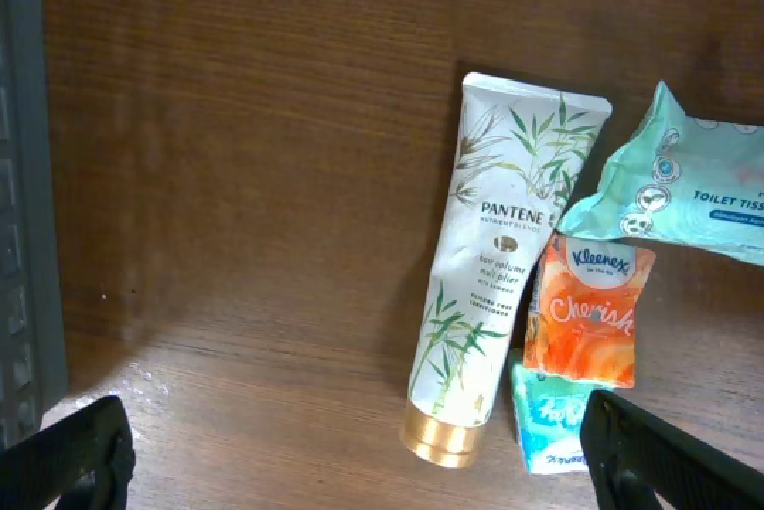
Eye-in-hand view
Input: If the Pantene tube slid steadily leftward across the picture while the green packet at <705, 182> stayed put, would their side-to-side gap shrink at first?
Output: no
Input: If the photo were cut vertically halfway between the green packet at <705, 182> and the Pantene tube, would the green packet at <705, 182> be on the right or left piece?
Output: right
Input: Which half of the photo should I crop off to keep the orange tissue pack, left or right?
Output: left
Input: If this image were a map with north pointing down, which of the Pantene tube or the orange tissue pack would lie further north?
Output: the orange tissue pack
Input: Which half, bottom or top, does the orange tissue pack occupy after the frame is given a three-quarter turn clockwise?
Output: top
